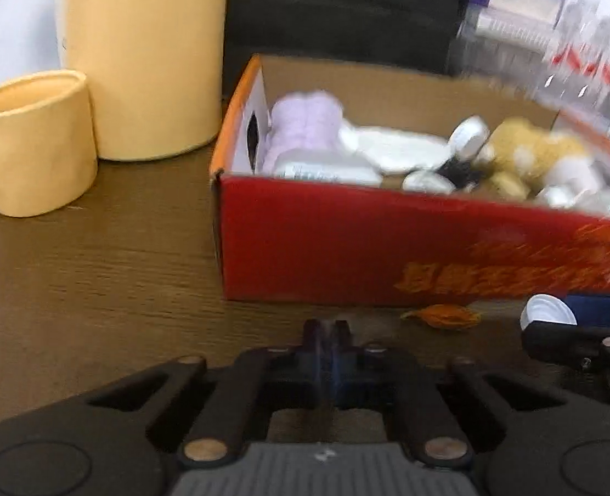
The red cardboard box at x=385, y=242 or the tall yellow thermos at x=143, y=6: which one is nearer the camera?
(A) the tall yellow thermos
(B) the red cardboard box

B

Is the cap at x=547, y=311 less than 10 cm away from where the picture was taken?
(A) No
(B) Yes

A

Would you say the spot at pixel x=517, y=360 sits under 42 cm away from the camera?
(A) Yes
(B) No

A

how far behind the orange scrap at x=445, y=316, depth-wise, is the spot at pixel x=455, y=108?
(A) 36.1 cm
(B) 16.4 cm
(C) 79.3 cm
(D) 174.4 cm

B

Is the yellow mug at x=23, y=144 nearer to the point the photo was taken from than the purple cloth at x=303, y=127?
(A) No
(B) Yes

B

